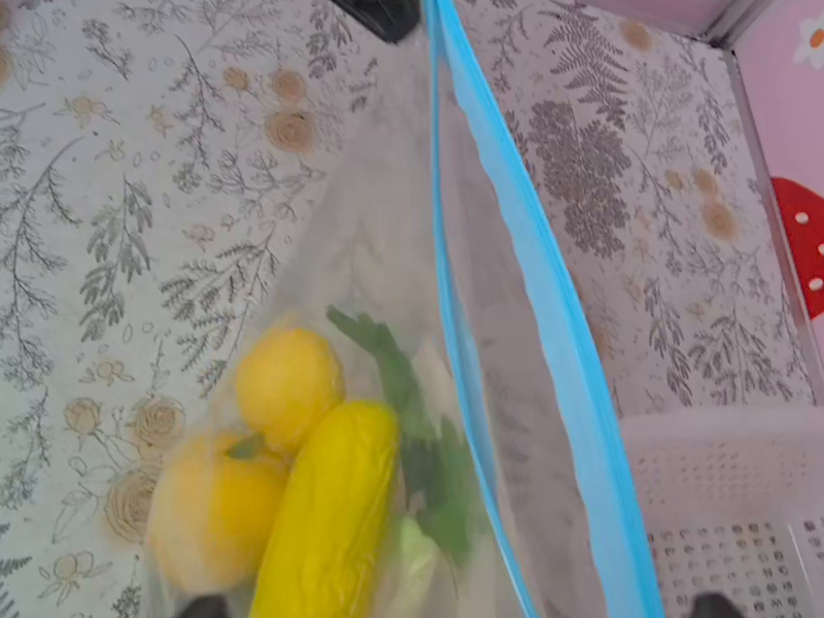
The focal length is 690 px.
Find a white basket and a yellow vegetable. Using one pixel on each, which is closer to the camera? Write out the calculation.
White basket: pixel (793, 521), depth ≈ 51.8 cm
Yellow vegetable: pixel (319, 563), depth ≈ 28.6 cm
Compare the depths: 28.6 < 51.8
Closer: yellow vegetable
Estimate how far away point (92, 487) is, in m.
0.370
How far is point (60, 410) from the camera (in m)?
0.381
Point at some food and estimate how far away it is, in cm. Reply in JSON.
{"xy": [224, 478], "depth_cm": 32.5}
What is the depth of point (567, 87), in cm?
66.9
